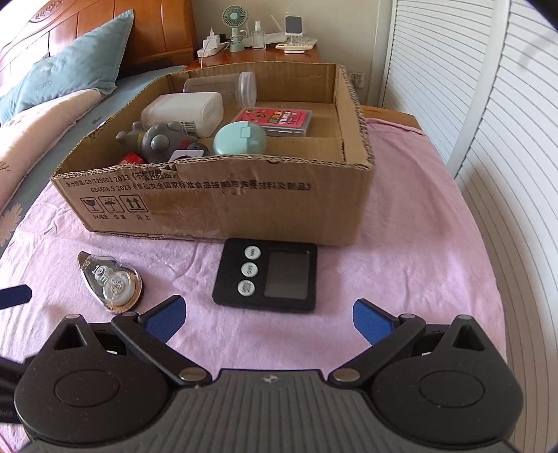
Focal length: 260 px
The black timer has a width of 68 mm.
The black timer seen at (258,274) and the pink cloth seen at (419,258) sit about 126 mm from each other.
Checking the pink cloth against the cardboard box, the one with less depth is the cardboard box.
